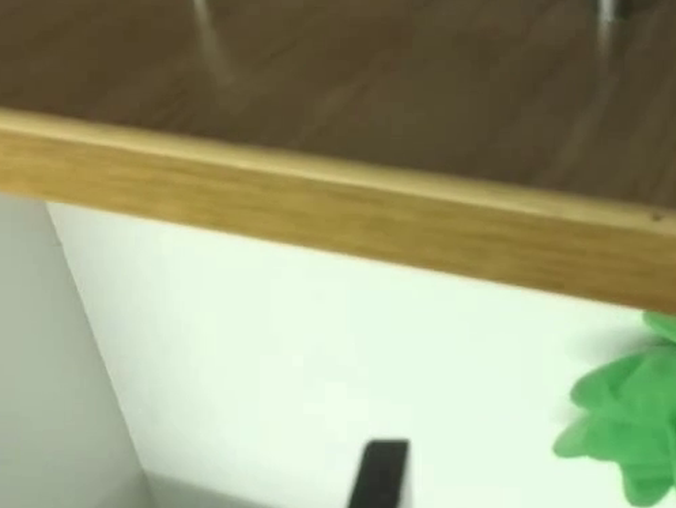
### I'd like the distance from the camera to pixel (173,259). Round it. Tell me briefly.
Estimated at 39 centimetres.

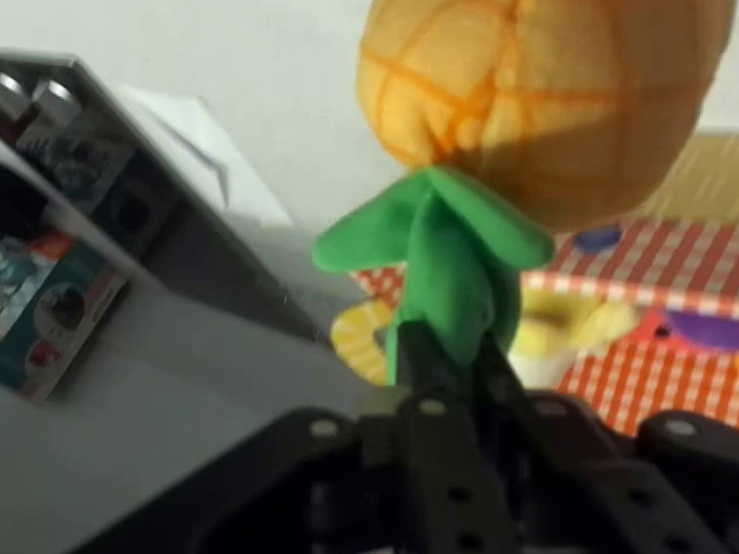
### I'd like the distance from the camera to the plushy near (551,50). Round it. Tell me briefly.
Estimated at 14 centimetres.

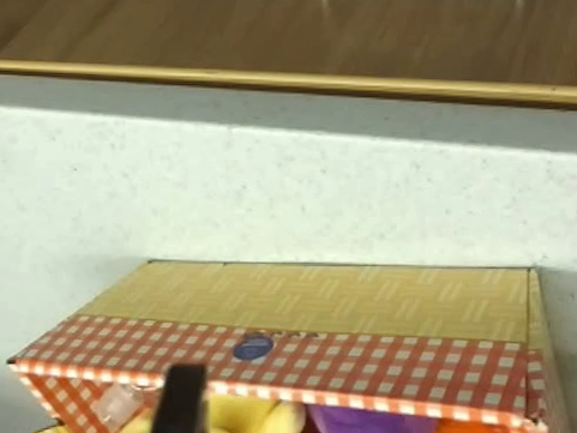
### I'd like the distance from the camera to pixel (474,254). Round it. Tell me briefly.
Estimated at 40 centimetres.

